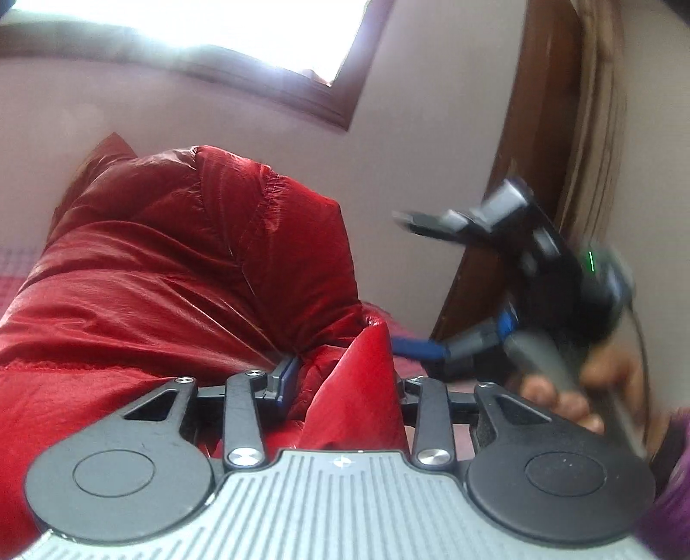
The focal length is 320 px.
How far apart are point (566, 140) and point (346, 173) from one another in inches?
34.16

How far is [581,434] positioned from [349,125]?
58.4 cm

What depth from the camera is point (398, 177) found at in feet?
2.025

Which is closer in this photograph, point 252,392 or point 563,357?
point 252,392

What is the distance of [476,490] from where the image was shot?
1.95 inches

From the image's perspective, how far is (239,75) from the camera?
0.410 metres

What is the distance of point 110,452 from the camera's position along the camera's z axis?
0.052m

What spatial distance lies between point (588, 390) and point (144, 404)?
0.707ft

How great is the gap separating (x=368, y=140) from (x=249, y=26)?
0.319m

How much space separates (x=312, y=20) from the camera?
17.80 inches

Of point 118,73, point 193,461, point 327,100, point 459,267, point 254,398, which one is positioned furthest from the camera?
point 459,267

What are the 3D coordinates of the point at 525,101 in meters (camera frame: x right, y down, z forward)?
(0.511, -0.538, 0.709)

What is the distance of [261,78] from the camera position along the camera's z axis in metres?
0.431

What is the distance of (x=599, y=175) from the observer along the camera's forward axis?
2.653 ft

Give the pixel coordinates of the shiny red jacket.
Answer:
[181,276]

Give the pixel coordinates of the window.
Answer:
(241, 30)

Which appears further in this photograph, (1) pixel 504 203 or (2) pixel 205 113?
(2) pixel 205 113

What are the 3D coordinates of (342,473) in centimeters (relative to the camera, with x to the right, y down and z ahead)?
(-0.1, 3.8, 5.7)

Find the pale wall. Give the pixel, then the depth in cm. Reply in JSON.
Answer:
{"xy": [431, 129], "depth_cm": 61.2}

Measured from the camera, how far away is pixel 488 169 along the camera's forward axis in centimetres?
72.4
